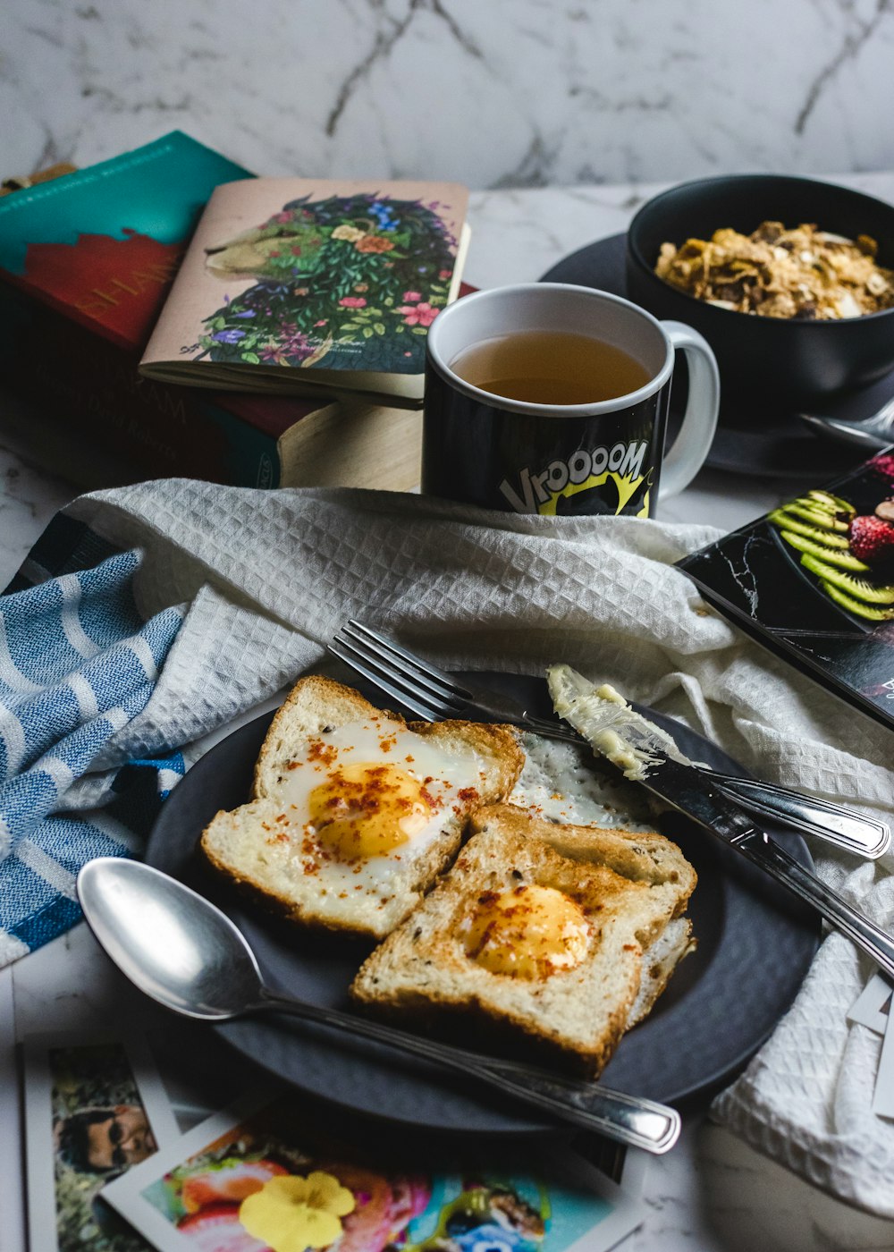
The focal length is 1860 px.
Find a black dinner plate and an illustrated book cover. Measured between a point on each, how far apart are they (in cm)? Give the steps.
Black dinner plate: pixel (417, 1089), depth ≈ 50.0 cm
Illustrated book cover: pixel (313, 288), depth ≈ 73.2 cm
Difference in the image plane ≈ 26.2 cm
Depth difference = 73.2 − 50.0 = 23.2 cm
Straight-line distance = √(difference in the image plane² + depth difference²) = √(26.2² + 23.2²) = 35.0 cm
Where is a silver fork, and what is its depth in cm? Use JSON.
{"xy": [502, 706], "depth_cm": 61.3}
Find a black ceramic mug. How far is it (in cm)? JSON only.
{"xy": [562, 434], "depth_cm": 61.8}
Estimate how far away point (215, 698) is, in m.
0.628
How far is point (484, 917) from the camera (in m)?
0.536
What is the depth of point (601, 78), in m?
0.987
